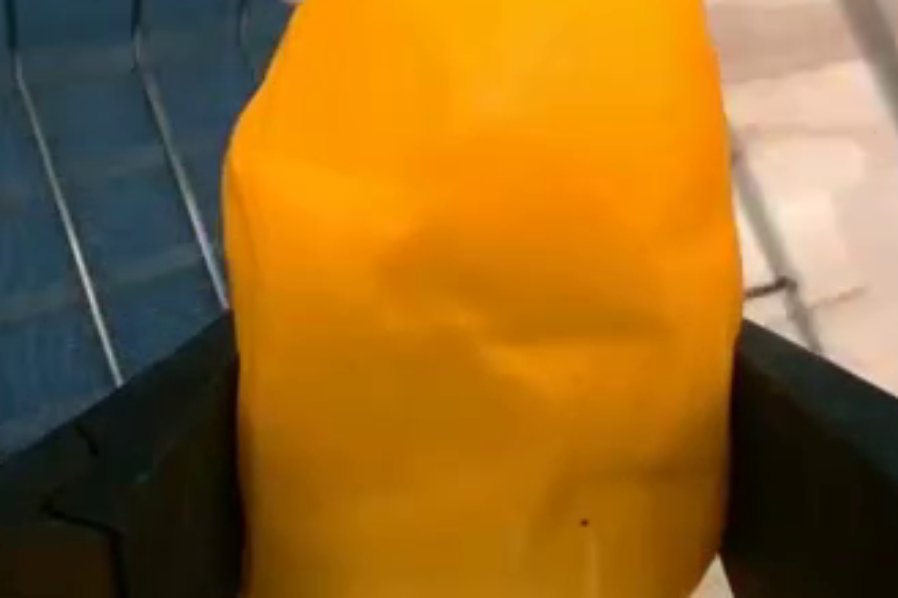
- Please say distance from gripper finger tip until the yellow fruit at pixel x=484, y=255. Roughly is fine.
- approx. 4 cm
